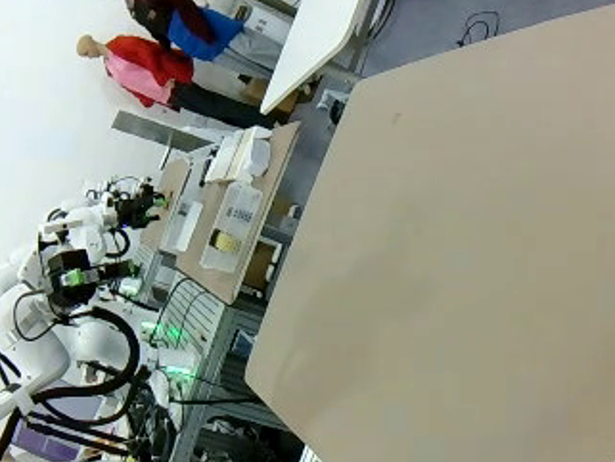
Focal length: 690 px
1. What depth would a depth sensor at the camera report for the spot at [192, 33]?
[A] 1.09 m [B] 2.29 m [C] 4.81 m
[C]
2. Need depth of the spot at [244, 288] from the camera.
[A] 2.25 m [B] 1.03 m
[A]
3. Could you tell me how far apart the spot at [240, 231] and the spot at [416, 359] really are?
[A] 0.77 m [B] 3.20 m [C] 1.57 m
[C]
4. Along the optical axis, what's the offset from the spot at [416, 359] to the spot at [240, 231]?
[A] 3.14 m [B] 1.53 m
[B]
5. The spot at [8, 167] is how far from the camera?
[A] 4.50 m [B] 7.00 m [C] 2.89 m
[A]
